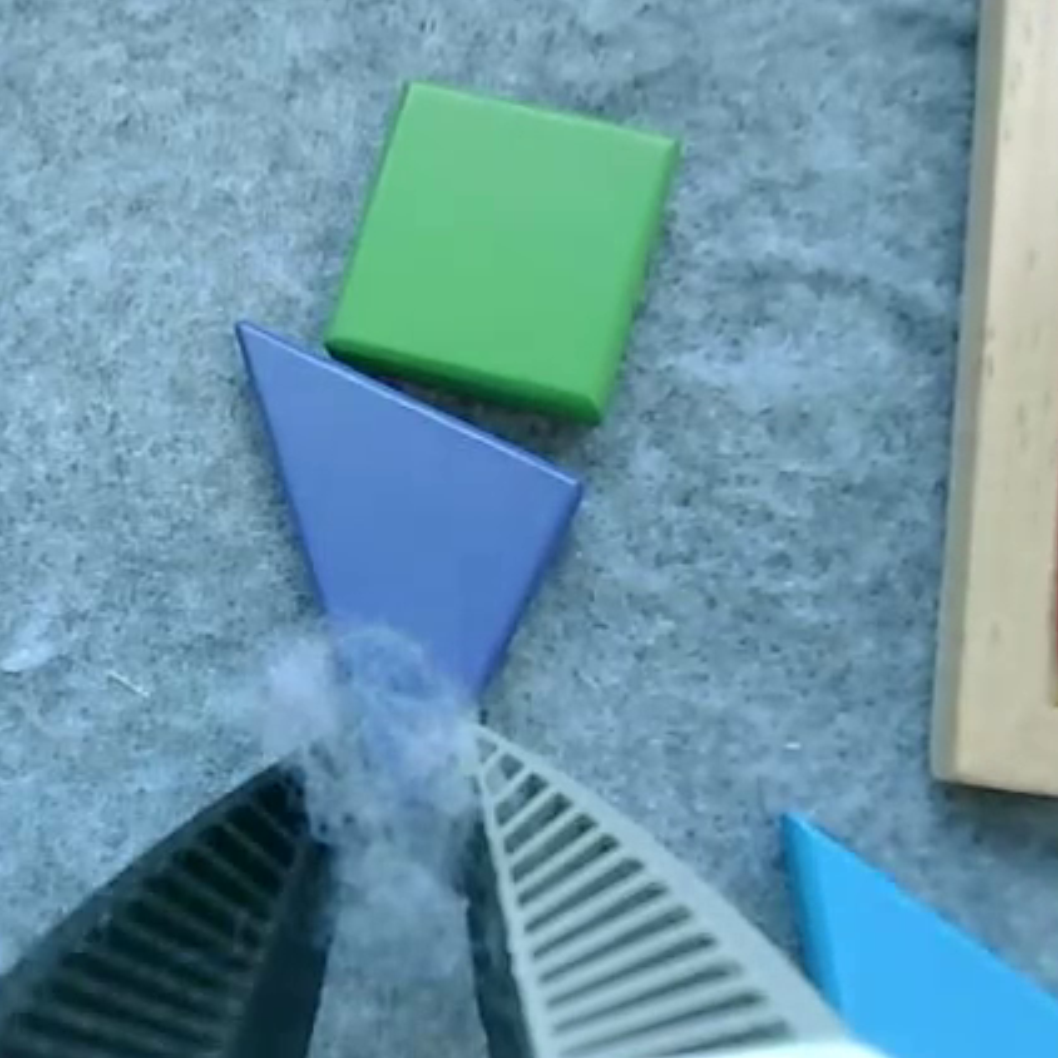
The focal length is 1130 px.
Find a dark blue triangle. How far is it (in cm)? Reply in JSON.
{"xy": [409, 505], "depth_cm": 13.1}
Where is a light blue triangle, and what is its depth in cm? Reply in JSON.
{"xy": [941, 996], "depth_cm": 11.7}
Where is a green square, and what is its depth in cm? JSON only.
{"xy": [502, 241], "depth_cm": 13.3}
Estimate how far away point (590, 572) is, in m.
0.136
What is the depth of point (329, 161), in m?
0.147
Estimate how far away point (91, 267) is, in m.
0.148
